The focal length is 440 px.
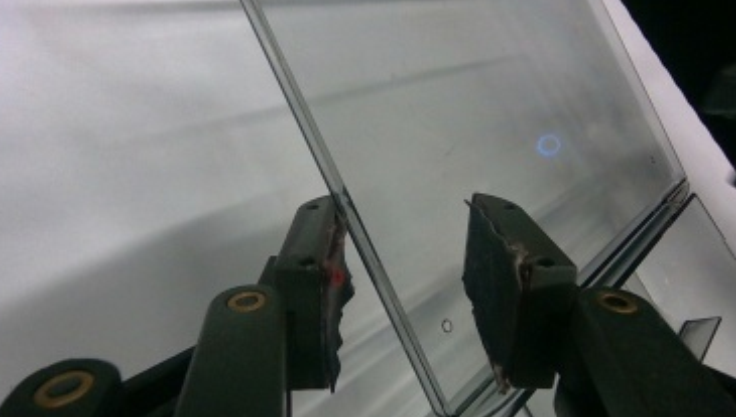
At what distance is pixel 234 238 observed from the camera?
5.09 inches

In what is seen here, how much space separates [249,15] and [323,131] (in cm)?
5.0

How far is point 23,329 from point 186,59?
92 millimetres

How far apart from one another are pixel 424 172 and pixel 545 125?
0.329ft

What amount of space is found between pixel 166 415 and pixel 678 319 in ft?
0.85

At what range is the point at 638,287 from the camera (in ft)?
0.74

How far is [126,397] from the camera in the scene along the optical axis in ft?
0.20

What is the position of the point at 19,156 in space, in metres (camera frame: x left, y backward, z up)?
(0.088, -0.109, 0.013)

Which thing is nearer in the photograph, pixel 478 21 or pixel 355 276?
pixel 355 276

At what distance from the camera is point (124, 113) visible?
0.13 m

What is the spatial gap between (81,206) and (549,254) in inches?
4.39

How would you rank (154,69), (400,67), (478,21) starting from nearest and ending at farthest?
(154,69) → (400,67) → (478,21)

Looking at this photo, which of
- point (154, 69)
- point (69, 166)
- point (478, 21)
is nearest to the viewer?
point (69, 166)

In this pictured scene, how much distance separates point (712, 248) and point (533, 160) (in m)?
0.18

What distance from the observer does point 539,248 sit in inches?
2.97

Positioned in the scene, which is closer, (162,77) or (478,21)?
(162,77)

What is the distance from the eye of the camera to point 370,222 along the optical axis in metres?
0.15

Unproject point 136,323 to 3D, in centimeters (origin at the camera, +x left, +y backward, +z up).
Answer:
(5.8, -10.8, -2.9)

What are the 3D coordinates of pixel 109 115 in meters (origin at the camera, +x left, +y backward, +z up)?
(0.074, -0.125, 0.027)

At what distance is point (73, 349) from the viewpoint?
0.326 ft

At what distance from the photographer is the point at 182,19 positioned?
0.15 meters

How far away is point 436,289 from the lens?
155mm

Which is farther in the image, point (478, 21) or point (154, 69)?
point (478, 21)
